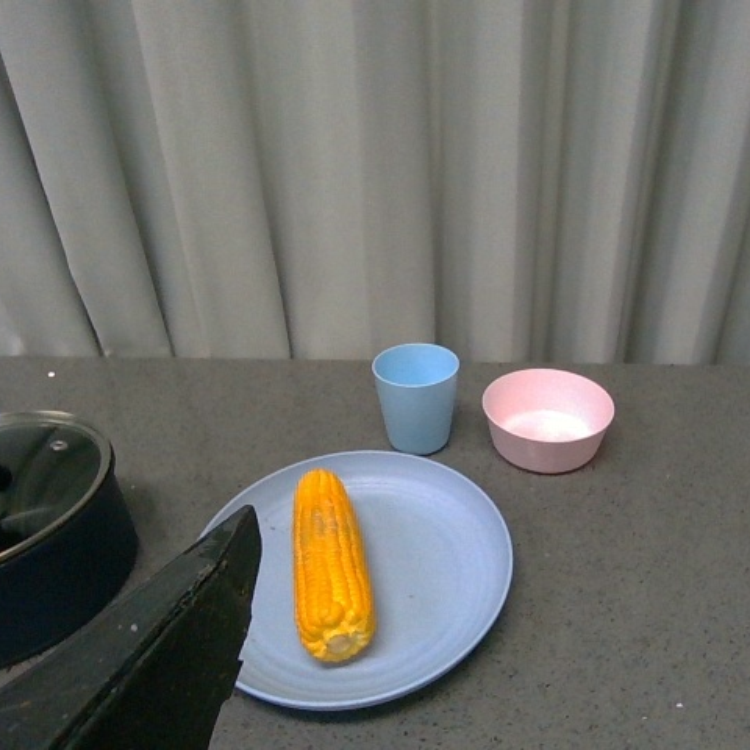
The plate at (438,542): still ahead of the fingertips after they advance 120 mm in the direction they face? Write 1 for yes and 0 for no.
1
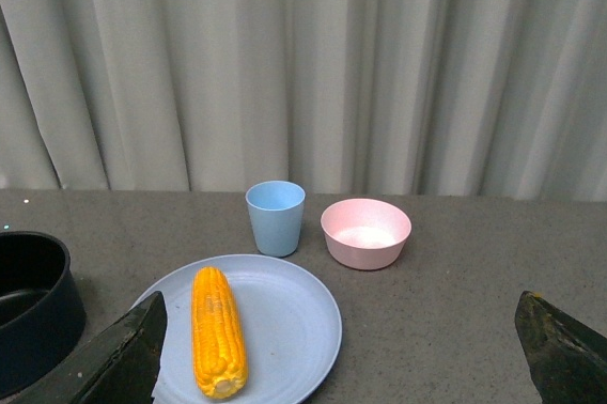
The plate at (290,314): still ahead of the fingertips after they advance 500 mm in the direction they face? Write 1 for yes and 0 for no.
0
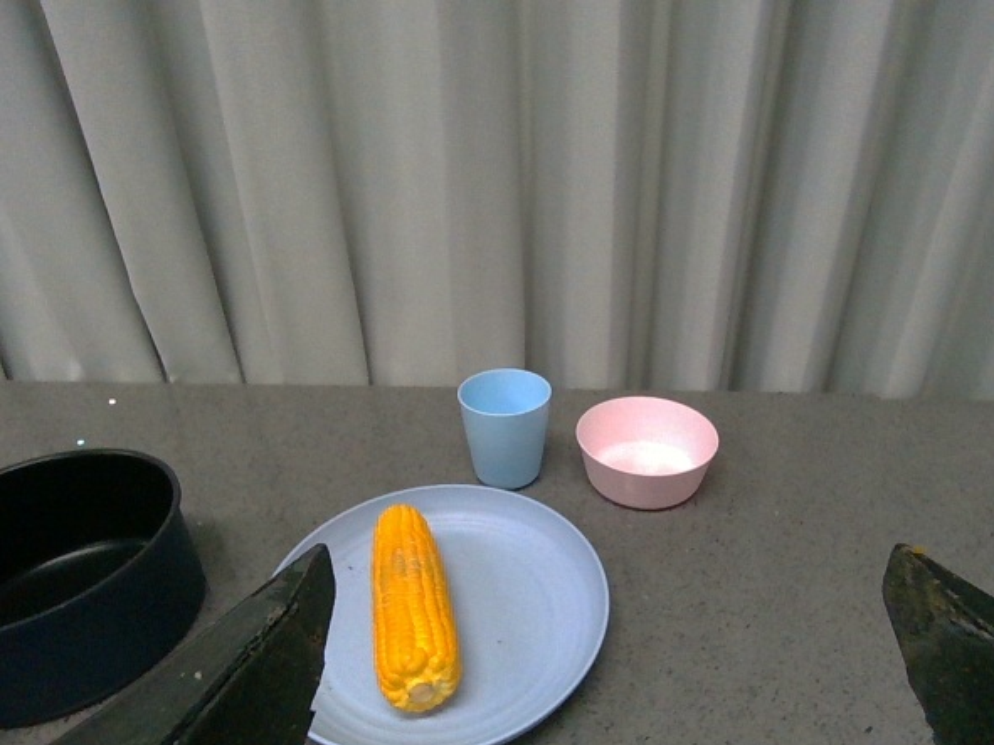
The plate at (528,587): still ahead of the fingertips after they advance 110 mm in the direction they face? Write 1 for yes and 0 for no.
1
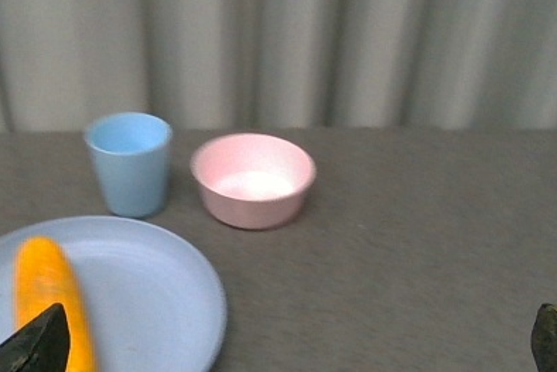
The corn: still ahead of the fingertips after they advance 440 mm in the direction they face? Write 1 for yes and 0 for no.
0
